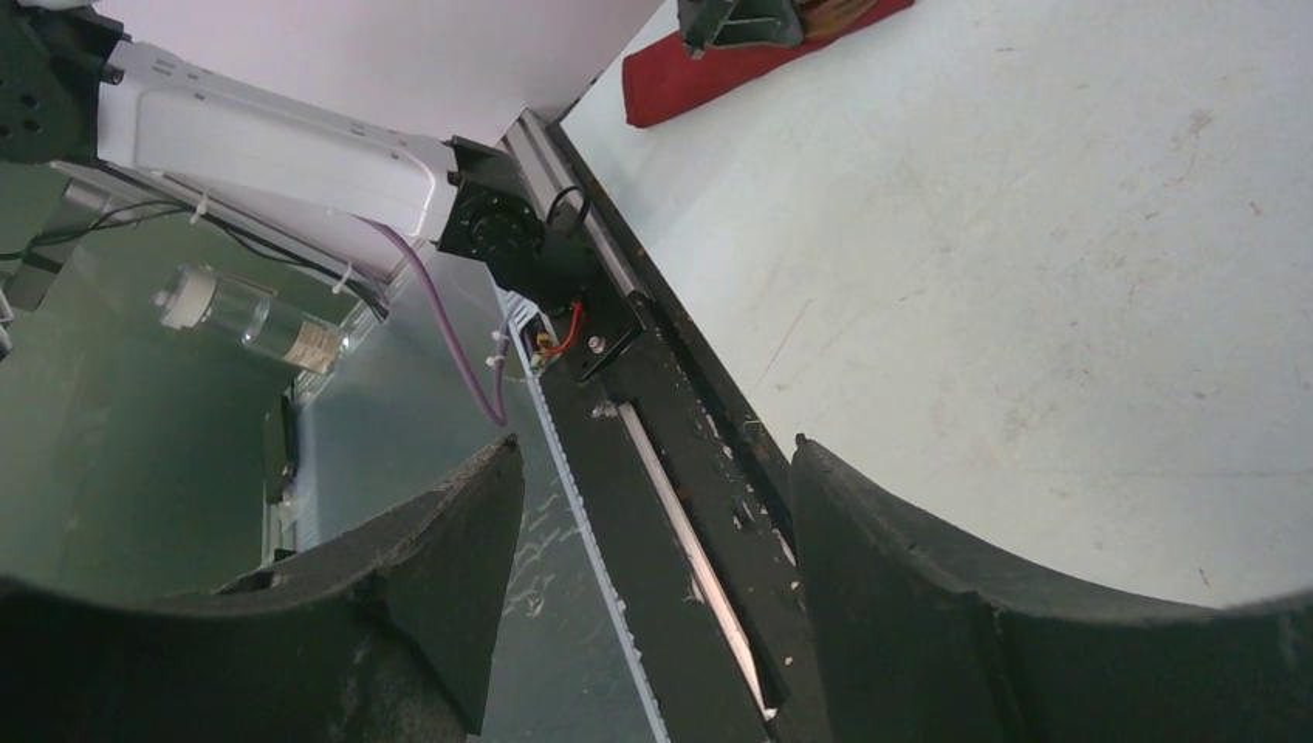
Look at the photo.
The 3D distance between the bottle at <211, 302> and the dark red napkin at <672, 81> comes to 58.1 cm.
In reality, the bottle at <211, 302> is 6.7 cm wide.
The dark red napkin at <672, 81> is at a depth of 57.5 cm.
